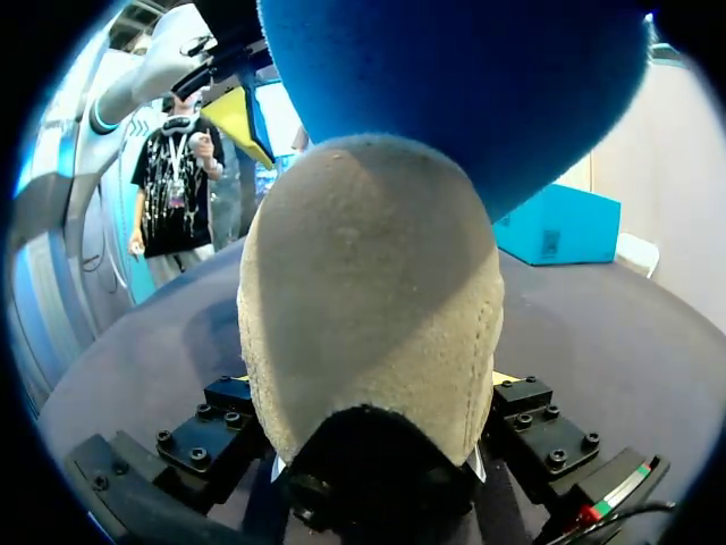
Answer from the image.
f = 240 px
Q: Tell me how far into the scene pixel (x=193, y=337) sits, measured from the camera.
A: About 0.18 metres
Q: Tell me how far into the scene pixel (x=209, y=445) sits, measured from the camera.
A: About 0.04 metres
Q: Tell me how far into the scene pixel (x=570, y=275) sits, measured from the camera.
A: About 0.29 metres
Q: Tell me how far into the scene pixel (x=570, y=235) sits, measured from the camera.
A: About 0.32 metres
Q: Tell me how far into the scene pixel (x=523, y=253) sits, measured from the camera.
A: About 0.35 metres
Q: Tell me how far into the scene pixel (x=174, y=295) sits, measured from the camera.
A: About 0.26 metres
